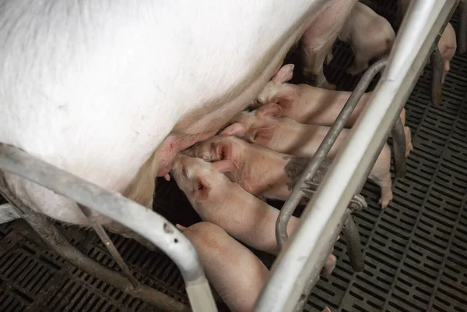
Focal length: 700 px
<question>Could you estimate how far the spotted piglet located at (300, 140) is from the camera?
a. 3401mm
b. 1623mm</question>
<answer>b</answer>
